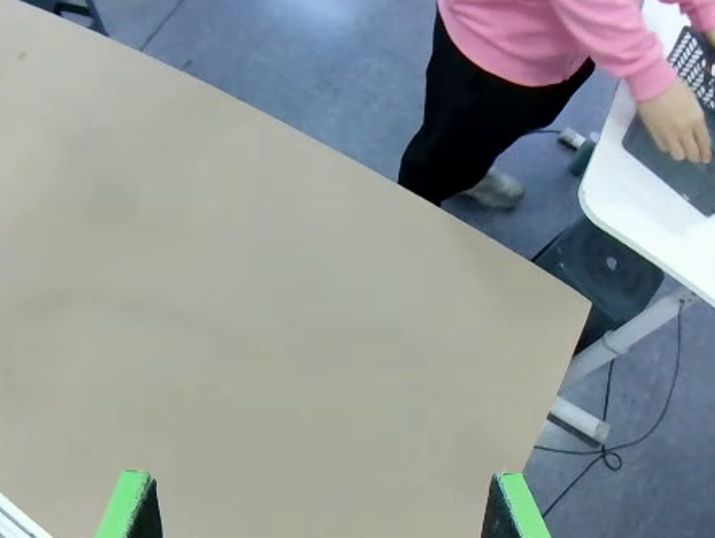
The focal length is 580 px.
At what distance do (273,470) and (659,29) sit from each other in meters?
1.149

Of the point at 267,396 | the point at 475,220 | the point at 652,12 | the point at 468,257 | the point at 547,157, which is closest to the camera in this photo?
the point at 267,396

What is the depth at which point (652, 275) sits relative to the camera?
1338 millimetres

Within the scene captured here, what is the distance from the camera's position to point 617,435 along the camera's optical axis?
159.5cm

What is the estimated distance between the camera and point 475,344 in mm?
692

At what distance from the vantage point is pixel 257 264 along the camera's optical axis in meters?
0.695

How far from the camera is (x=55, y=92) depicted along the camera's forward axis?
30.53 inches

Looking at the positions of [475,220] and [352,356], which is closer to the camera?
[352,356]

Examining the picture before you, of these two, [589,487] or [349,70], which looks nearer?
[589,487]

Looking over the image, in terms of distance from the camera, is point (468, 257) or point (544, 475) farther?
point (544, 475)

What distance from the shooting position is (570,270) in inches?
51.34

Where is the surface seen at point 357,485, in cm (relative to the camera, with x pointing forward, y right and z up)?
(59.8, 0.1, -23.1)

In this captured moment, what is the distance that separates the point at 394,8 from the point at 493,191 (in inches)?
38.98

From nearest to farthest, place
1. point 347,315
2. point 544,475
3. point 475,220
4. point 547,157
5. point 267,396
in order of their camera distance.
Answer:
1. point 267,396
2. point 347,315
3. point 544,475
4. point 475,220
5. point 547,157

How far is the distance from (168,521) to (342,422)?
0.218 meters

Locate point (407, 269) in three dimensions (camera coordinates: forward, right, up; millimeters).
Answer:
(722, 62, 0)

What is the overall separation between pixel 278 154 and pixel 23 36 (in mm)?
518

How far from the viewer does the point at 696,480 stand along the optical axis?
61.50 inches

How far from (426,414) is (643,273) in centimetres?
94.7

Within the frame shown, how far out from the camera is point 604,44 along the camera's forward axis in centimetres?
69.4

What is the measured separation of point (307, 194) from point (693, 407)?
1.585 meters

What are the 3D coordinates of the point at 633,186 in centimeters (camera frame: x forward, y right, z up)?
(85.5, 43.8, 13.6)

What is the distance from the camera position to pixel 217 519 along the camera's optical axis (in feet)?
1.834
